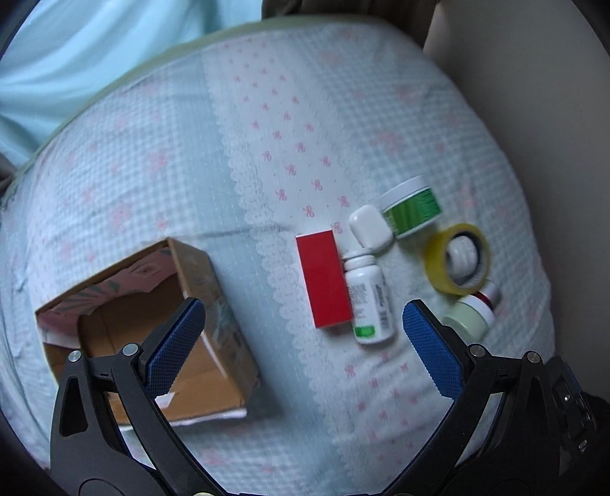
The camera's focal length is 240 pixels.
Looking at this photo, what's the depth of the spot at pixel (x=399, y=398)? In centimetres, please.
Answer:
approx. 23.5 centimeters
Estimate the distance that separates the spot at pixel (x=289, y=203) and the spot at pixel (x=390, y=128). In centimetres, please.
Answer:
approx. 19.8 centimeters
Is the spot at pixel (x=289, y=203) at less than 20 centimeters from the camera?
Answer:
no
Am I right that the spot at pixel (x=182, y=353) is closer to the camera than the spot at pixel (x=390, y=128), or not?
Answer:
yes
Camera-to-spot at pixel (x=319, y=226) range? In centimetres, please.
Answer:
approx. 28.5 centimeters
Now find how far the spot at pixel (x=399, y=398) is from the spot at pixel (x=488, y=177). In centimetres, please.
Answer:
approx. 37.9 centimeters
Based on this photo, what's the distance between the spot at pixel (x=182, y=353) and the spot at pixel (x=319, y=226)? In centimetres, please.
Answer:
approx. 22.2 centimeters
